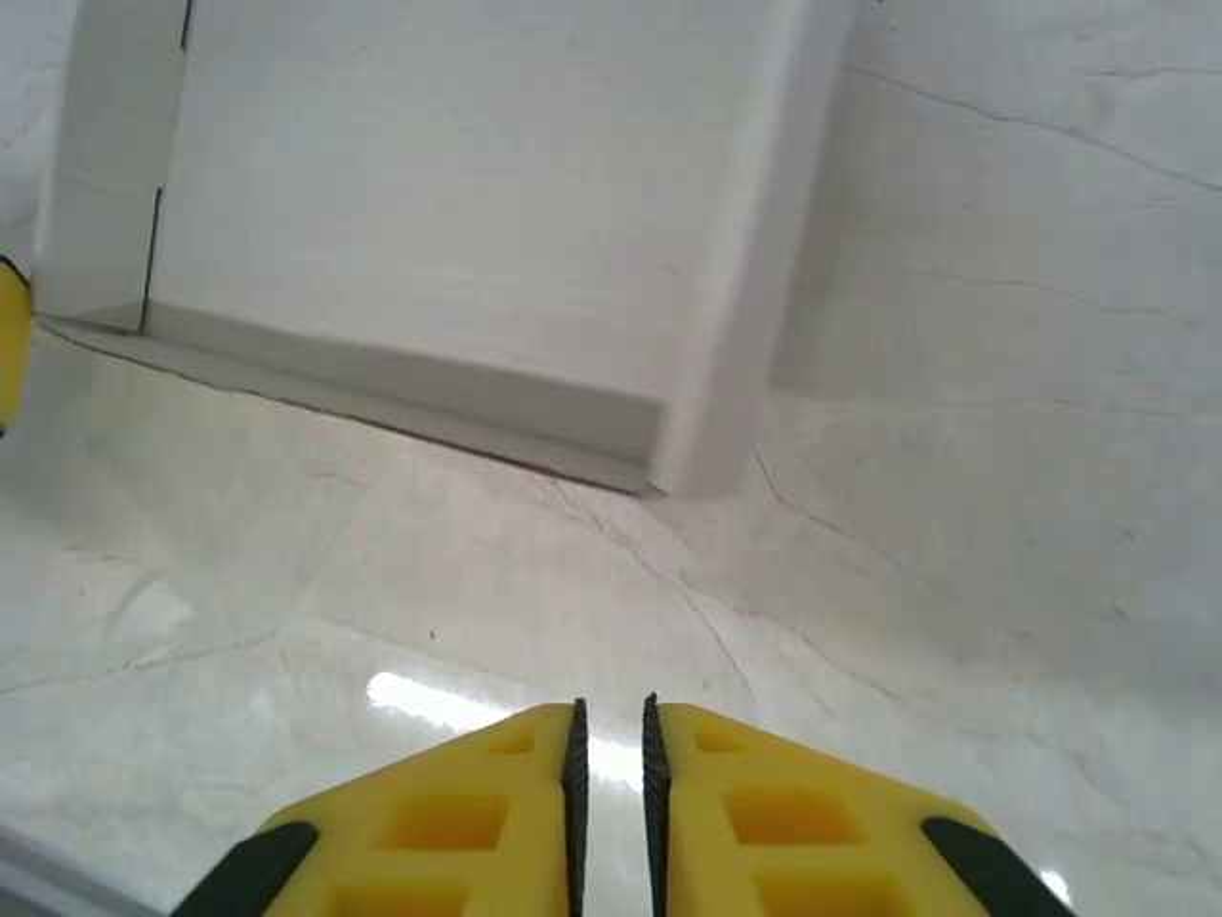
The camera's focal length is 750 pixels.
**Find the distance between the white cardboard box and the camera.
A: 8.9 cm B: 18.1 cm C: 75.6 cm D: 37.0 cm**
B

